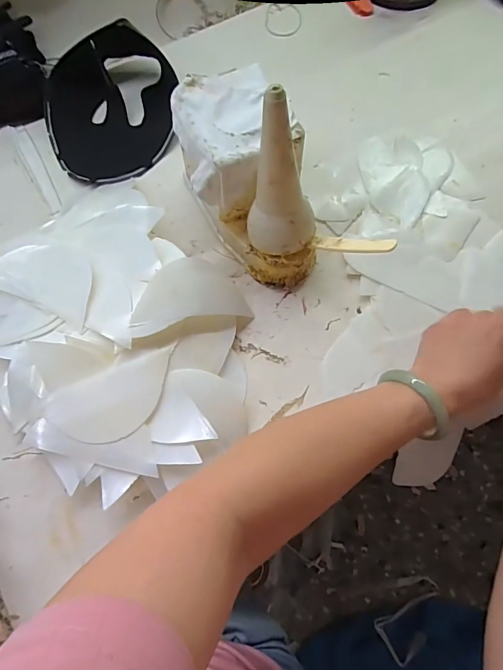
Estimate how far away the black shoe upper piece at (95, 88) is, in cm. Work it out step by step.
Edge pixels: (113, 21), (113, 182)
Real span: about 20.8 cm
Span in the image = 182 - 21 = 161 px
Focal length: about 410 px
Distance from the camera = focal length * real span / span in the image = 410 * 20.8 / 161 = 53.0 cm
